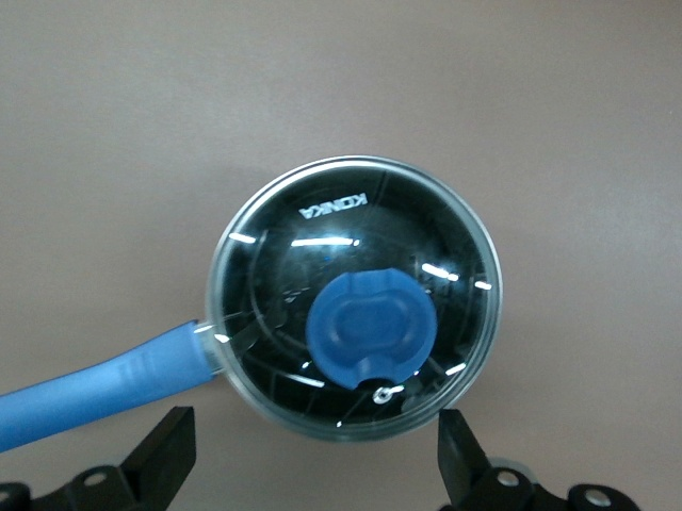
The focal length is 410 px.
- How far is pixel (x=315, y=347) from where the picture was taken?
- 19.2 cm.
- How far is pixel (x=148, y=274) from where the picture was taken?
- 31.3 cm.
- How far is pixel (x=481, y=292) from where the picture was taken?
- 25.1 cm.
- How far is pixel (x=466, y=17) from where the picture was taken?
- 31.1 cm.
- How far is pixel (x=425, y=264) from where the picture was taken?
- 24.0 cm.
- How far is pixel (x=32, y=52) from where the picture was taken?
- 28.7 cm.
